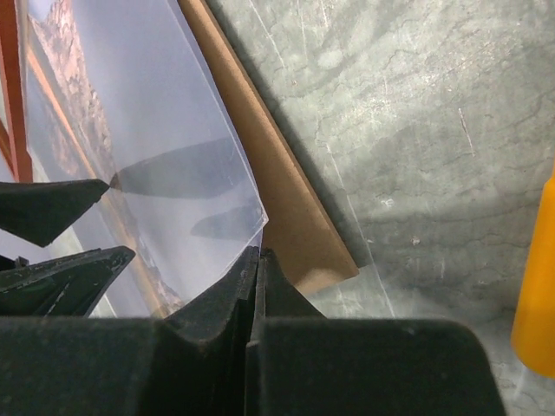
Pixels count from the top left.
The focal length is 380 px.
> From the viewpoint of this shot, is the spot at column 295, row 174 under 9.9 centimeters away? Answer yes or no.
no
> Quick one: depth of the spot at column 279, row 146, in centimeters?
It's 14.3 centimeters away.
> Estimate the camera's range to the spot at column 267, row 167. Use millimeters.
The depth is 152 millimeters.
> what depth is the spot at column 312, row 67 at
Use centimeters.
Depth: 12.4 centimeters.
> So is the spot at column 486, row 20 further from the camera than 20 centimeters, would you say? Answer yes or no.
no
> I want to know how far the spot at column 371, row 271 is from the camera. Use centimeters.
Somewhere near 13.7 centimeters.
